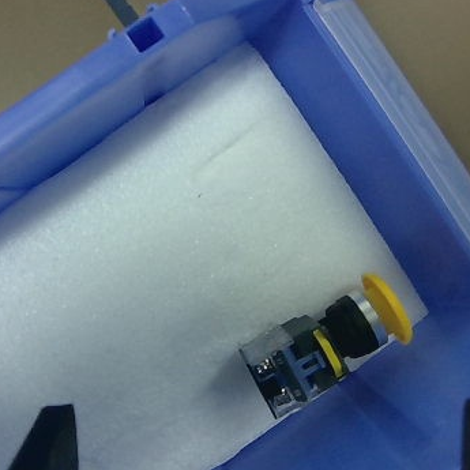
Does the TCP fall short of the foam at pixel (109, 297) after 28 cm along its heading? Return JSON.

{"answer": false}

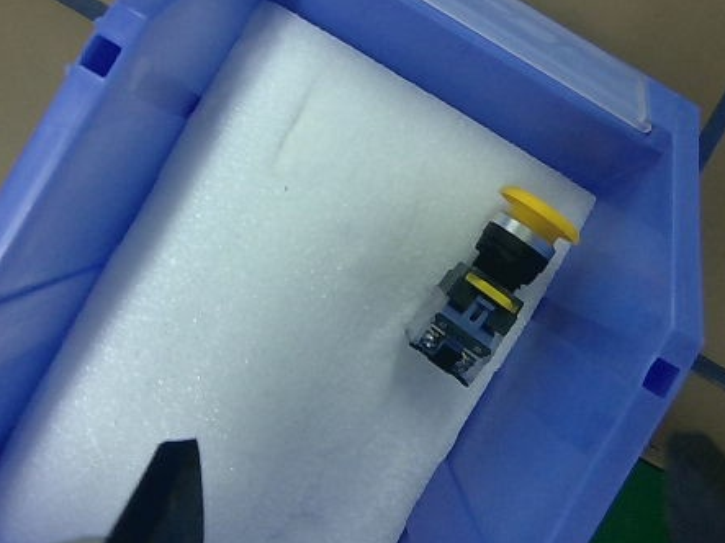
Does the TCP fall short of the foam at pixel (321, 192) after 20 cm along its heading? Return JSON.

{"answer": false}

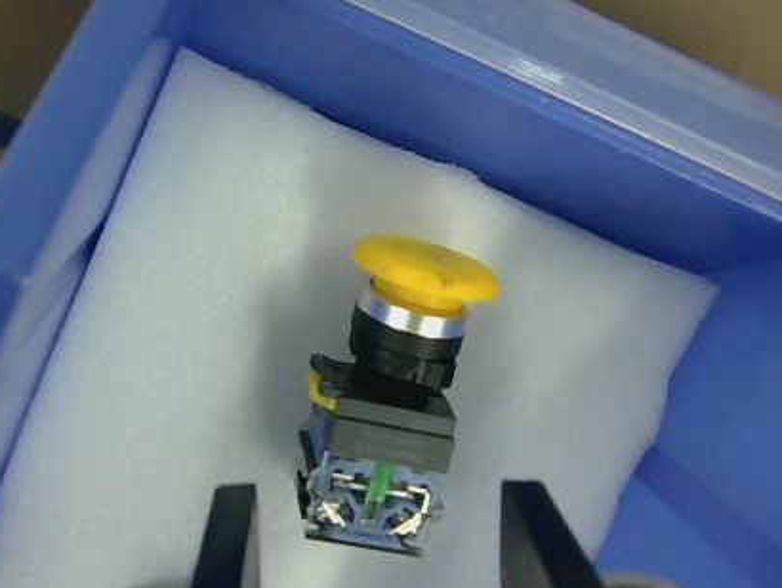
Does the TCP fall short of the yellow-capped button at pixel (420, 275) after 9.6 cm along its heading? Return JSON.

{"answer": false}

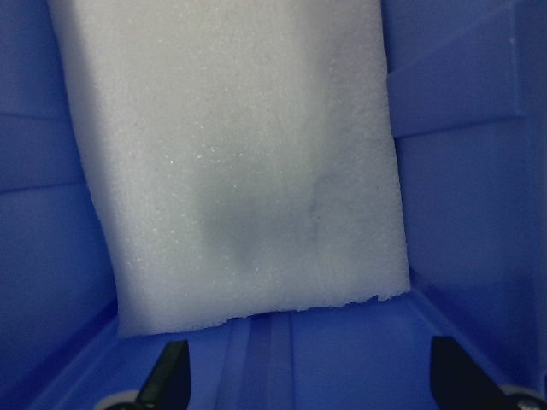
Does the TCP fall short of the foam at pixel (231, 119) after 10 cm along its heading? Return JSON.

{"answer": false}

